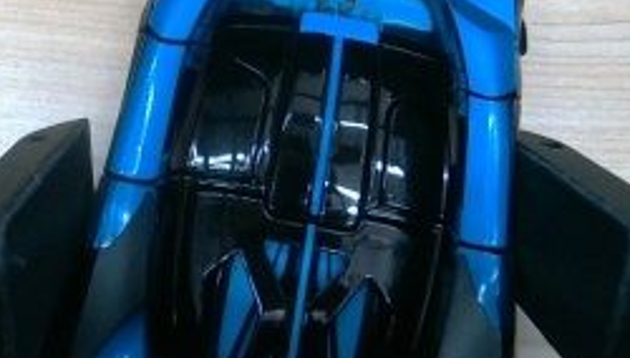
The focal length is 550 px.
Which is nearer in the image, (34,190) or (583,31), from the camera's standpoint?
(34,190)

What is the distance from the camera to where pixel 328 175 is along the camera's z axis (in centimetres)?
7.8

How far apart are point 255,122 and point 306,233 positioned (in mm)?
17

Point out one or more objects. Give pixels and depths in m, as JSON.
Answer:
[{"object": "blue toy car", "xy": [333, 144], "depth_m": 0.079}]

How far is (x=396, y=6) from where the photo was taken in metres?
0.085

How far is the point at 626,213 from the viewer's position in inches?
2.73

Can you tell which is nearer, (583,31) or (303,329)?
(303,329)

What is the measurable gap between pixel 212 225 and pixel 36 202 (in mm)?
23

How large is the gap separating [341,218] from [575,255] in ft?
0.096

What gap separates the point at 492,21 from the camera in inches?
3.41

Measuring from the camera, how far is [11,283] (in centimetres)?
5.9

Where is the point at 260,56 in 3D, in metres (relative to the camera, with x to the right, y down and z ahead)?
(-0.008, -0.018, 0.080)

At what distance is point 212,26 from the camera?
81 mm

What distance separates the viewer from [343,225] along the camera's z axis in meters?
0.077

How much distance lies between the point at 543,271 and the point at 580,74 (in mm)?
60

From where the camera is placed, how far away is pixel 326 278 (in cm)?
7.6

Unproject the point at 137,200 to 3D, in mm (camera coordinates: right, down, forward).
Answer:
(-25, 3, 75)

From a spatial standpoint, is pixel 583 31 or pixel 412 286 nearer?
pixel 412 286
